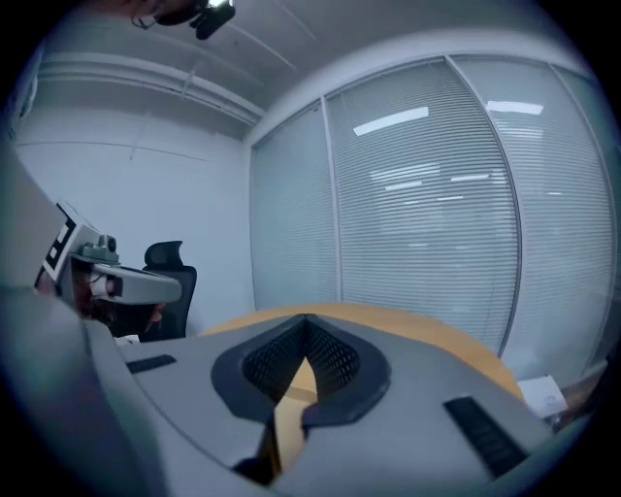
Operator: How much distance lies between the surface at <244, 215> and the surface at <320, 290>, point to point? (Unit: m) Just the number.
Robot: 1.282
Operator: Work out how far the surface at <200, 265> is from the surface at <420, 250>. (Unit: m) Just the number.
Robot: 1.848
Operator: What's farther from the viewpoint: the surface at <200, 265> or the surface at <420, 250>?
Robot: surface at <200, 265>
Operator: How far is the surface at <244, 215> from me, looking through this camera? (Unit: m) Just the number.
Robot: 1.670
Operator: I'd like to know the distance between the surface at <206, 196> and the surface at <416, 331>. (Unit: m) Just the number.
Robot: 2.025
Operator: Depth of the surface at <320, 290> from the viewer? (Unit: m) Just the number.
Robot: 1.069
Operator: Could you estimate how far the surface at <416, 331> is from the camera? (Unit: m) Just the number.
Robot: 0.437
